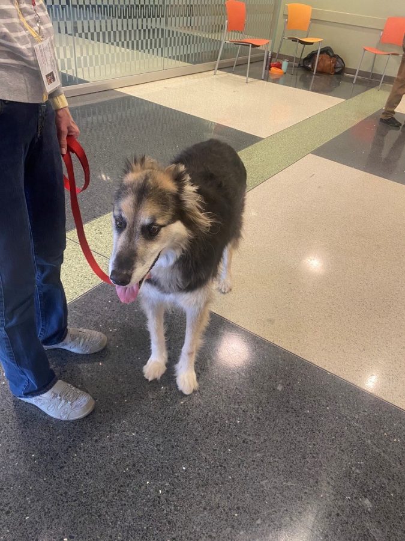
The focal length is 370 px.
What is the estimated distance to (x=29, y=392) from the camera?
1401 mm

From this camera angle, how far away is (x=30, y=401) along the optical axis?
1.44 m

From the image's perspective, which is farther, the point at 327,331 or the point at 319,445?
the point at 327,331

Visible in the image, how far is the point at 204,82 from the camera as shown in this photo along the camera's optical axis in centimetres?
586

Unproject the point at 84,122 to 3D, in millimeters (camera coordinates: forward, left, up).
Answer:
(3969, 1256, 1572)

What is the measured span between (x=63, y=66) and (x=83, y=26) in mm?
488

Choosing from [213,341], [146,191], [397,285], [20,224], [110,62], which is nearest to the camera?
[20,224]

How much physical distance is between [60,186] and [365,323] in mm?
1679

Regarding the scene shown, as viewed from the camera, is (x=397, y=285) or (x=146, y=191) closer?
(x=146, y=191)

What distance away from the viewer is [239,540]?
3.86ft

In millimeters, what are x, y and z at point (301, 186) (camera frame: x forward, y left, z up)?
(3357, -890, 753)

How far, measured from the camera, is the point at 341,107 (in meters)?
5.49

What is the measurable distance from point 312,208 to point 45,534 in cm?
271

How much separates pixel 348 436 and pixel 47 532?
113cm

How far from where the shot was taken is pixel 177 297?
151 cm

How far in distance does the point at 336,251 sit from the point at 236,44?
5.84m

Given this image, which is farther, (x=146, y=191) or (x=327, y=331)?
(x=327, y=331)

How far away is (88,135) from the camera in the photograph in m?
3.67

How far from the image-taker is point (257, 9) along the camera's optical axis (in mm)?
6953

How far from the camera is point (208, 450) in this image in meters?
1.40

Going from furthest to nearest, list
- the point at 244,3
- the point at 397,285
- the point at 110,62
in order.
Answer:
the point at 244,3, the point at 110,62, the point at 397,285

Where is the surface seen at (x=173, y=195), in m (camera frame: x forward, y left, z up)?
(1.30, 0.10, 0.26)

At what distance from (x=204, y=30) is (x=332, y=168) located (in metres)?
3.93
